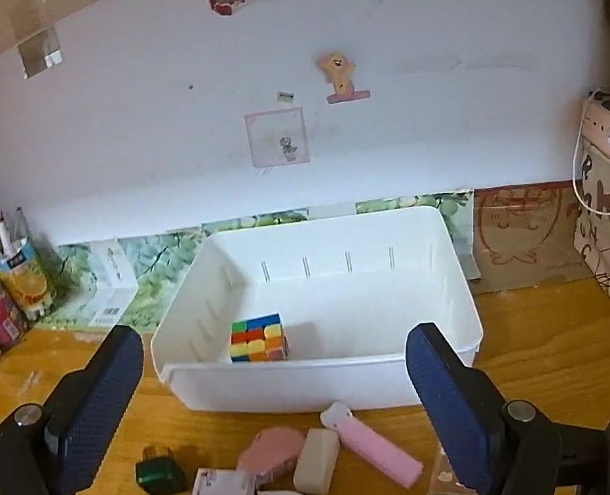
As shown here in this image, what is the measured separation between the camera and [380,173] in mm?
493

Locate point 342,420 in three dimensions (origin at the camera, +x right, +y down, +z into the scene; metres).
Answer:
(0.035, 0.155, 0.339)

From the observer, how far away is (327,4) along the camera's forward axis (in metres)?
0.39

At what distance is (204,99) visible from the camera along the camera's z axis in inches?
18.26

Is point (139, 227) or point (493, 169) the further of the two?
point (139, 227)

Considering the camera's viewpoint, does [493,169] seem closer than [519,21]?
No

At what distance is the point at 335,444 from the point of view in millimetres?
317

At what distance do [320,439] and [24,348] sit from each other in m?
0.53

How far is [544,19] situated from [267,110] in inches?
14.30

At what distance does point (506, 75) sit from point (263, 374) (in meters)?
0.42

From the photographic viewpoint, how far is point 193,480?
32.9cm

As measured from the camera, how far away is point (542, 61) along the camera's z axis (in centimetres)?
39.0

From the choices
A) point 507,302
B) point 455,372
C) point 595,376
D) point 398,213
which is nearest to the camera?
point 455,372

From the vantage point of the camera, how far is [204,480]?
30.8cm

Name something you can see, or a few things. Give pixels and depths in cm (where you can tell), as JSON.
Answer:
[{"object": "desk", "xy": [598, 381], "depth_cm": 31.7}, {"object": "white bin", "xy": [441, 283]}]

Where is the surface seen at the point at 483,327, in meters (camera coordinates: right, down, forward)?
(0.206, 0.093, 0.428)

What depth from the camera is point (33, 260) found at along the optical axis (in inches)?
22.70

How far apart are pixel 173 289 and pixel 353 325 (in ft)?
0.98
